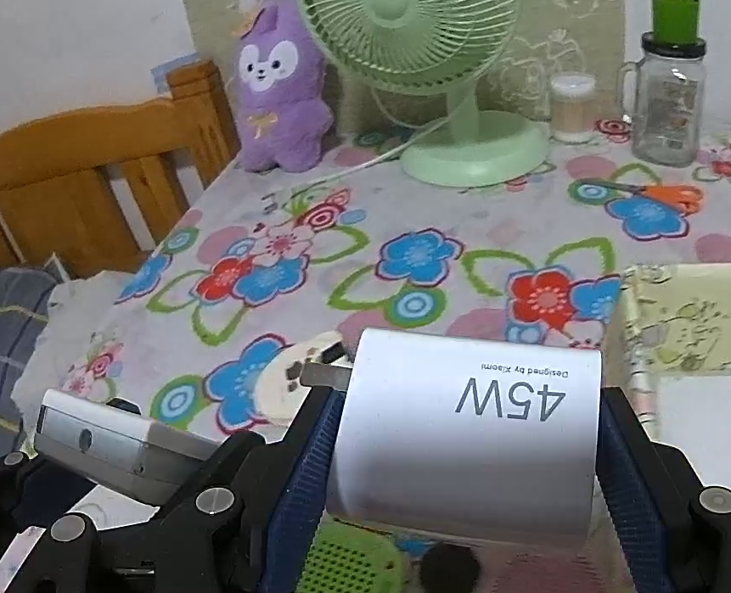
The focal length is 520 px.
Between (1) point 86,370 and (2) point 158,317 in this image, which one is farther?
(2) point 158,317

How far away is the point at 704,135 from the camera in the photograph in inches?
20.52

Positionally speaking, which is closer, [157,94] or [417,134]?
[417,134]

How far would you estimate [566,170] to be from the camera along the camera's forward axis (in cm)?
51.4

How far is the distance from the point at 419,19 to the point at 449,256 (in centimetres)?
20.6

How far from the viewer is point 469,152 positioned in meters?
0.543

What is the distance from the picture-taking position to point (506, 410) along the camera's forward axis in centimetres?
10.3

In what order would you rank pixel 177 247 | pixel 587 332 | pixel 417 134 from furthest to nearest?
pixel 417 134
pixel 177 247
pixel 587 332

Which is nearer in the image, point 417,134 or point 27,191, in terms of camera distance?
point 417,134

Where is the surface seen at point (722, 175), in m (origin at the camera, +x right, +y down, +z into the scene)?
(0.375, -0.128, 0.449)

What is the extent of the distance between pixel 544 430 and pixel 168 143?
778mm

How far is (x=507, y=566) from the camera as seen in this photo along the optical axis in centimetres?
23.9

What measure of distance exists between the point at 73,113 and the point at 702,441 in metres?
0.952

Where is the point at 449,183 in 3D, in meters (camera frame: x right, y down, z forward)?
(0.087, -0.119, 0.536)

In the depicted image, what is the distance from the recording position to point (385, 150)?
63.3 cm

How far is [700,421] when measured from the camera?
24.9 centimetres

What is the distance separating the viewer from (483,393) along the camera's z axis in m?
0.106

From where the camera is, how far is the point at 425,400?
10.8 centimetres

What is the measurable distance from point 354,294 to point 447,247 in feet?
0.311

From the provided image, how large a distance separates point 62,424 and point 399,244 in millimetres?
384

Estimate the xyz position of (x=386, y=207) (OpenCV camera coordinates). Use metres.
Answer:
(0.021, -0.091, 0.530)

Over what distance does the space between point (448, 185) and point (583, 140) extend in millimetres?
182

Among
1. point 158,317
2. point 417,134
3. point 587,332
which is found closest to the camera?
point 587,332
